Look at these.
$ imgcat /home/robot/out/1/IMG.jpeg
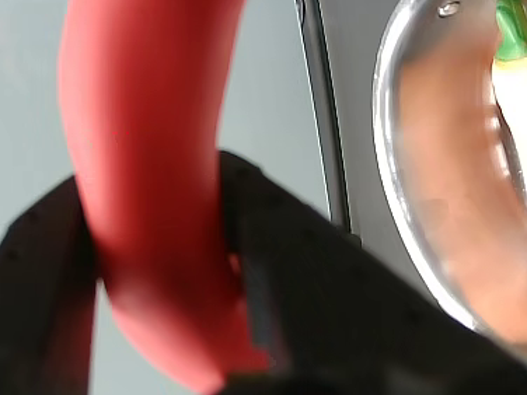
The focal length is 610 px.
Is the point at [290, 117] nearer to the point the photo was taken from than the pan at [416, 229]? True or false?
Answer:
false
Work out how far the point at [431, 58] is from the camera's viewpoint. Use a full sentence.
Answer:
The distance between the camera and the point at [431, 58] comes out to 322 millimetres.
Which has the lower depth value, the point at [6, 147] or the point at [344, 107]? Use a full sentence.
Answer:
Between the point at [344, 107] and the point at [6, 147], the nearer to the camera turns out to be the point at [6, 147].
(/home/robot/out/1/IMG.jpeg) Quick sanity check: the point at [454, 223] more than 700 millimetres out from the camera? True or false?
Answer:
false
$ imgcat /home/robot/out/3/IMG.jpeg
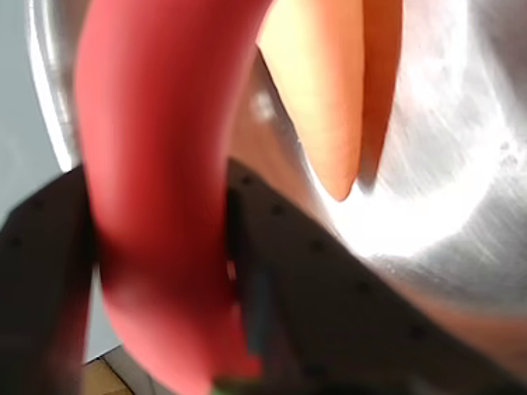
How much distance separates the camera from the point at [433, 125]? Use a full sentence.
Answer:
The estimated depth of the point at [433, 125] from the camera is 207 millimetres.
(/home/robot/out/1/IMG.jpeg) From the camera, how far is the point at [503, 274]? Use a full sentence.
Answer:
From the lens, the point at [503, 274] is about 352 millimetres away.
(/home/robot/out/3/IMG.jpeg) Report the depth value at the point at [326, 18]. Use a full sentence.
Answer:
The camera sees the point at [326, 18] at a depth of 187 millimetres.
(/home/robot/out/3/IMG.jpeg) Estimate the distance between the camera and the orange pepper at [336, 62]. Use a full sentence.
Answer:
The distance between the lens and the orange pepper at [336, 62] is 197 millimetres.
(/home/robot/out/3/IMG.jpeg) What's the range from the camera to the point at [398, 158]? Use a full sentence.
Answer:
The point at [398, 158] sits 223 millimetres from the camera.
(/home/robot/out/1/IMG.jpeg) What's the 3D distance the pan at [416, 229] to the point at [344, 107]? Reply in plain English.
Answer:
Straight-line distance, the pan at [416, 229] to the point at [344, 107]: 210 millimetres.
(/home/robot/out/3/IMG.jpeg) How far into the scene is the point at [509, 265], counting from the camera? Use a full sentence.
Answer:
Looking through the camera, the point at [509, 265] is about 200 millimetres away.
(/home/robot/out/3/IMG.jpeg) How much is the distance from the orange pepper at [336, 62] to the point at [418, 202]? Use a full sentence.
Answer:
The estimated distance from the point at [418, 202] to the orange pepper at [336, 62] is 63 millimetres.
